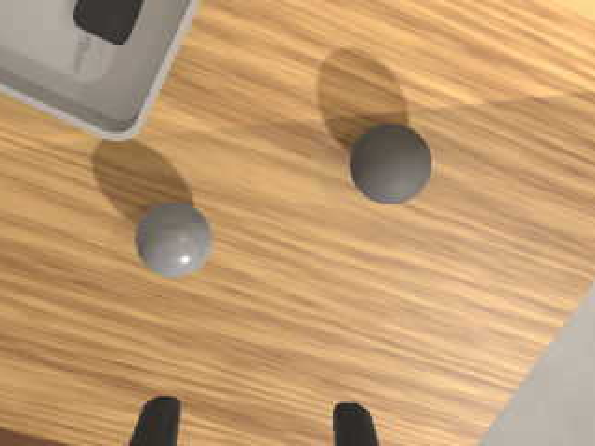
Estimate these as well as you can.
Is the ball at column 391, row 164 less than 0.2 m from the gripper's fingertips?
No.

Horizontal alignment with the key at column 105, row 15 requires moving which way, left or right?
left

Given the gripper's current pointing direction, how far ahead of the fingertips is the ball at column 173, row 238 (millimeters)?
254

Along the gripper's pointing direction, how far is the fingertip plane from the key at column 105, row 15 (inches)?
11.2

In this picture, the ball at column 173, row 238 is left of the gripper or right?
left

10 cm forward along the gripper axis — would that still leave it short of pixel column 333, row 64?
Yes.

